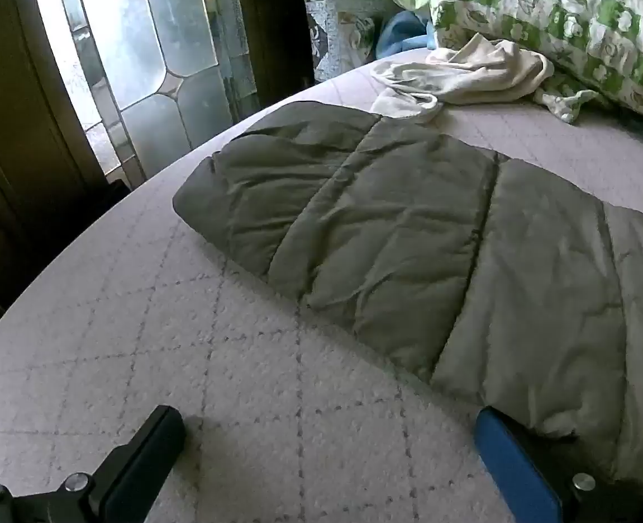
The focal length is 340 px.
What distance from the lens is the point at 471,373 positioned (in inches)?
3.70

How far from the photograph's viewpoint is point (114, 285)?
159mm

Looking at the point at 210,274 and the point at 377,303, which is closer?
the point at 377,303

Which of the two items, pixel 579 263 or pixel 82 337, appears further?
pixel 82 337

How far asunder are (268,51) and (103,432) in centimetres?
68.9

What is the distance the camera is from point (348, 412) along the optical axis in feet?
0.34

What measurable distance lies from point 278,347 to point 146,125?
21.52 inches

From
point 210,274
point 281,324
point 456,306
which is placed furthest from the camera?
point 210,274

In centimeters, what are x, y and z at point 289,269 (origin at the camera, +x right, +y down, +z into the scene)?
(-1.2, 0.3, 13.0)

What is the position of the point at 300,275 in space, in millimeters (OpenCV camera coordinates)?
(-8, 5, 127)

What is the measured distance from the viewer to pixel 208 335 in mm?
130

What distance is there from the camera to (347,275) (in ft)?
0.40

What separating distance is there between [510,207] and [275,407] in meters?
0.13

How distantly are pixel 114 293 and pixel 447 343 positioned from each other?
158mm

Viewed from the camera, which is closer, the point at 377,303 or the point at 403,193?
the point at 377,303

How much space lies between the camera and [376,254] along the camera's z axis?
0.13 meters

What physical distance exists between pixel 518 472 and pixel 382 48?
0.66 metres

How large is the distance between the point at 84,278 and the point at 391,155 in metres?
0.18

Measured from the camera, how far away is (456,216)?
137 millimetres

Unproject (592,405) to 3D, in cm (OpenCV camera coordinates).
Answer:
(8.6, 4.2, 7.5)

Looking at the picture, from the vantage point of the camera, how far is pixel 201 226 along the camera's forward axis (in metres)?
0.15

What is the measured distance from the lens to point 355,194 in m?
0.15

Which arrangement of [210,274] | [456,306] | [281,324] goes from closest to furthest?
[456,306] < [281,324] < [210,274]
